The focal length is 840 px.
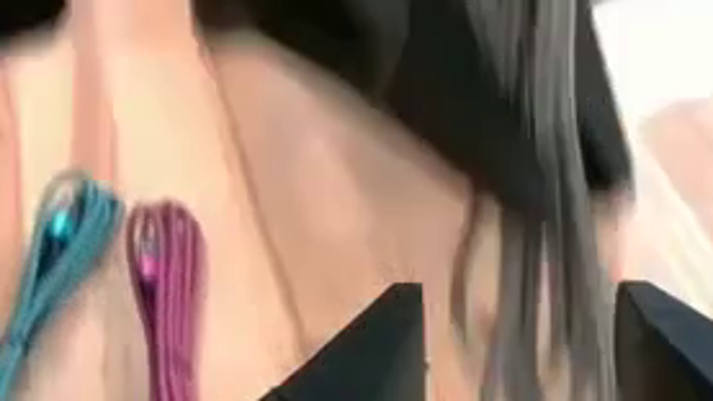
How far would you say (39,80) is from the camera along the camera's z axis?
0.452 meters

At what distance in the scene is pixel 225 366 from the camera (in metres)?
0.328

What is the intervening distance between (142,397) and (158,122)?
0.497 ft

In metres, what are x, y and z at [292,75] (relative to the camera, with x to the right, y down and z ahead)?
(-0.032, -0.064, 0.438)

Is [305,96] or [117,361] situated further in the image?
[305,96]

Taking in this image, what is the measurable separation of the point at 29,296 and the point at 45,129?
11.1 centimetres

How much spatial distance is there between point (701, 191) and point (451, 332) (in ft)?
0.440

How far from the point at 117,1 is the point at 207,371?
0.847 feet

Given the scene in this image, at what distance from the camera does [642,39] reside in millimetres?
351

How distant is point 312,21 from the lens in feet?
0.509

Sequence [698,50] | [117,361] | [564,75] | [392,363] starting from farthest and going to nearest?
[698,50], [117,361], [564,75], [392,363]

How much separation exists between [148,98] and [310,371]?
375 mm

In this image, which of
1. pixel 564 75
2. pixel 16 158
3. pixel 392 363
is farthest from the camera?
pixel 16 158

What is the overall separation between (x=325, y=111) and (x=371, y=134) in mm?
28

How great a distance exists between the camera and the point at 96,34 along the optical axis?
476 mm

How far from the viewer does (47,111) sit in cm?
43.6

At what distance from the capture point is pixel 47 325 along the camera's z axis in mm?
349

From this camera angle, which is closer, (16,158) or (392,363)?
(392,363)

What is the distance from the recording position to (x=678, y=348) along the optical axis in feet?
0.272

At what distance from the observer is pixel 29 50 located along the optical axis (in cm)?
46.8

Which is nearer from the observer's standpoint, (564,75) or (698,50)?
(564,75)

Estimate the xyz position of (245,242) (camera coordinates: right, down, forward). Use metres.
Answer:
(-0.046, 0.018, 0.367)

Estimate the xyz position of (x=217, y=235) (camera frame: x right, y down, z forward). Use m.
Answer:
(-0.058, 0.015, 0.371)
